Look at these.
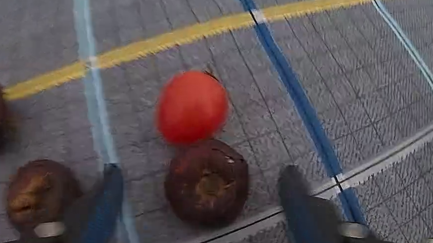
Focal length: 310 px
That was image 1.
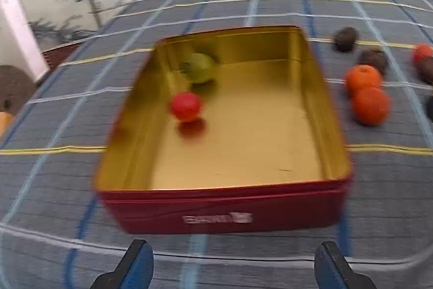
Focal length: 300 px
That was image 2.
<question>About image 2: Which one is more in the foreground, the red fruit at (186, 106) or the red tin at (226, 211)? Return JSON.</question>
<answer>{"answer": "red tin"}</answer>
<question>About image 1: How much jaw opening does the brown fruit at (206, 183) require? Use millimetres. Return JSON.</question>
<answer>{"answer_mm": 35}</answer>
